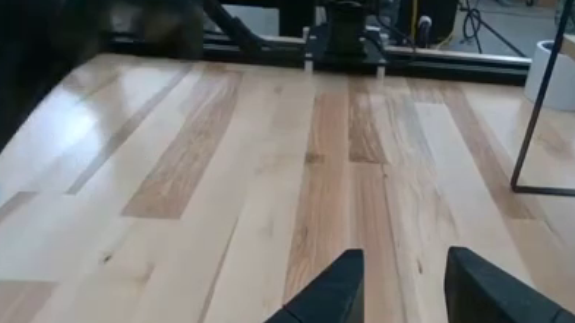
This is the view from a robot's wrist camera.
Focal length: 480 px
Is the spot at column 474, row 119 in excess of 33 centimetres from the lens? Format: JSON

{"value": true}

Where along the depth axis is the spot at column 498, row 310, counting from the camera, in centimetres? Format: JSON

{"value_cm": 6.8}

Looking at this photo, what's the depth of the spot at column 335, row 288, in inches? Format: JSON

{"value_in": 3.2}

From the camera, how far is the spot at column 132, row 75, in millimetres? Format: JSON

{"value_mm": 685}

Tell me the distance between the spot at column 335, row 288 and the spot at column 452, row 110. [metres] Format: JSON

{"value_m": 0.578}

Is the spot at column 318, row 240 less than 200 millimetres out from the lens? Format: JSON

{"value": false}

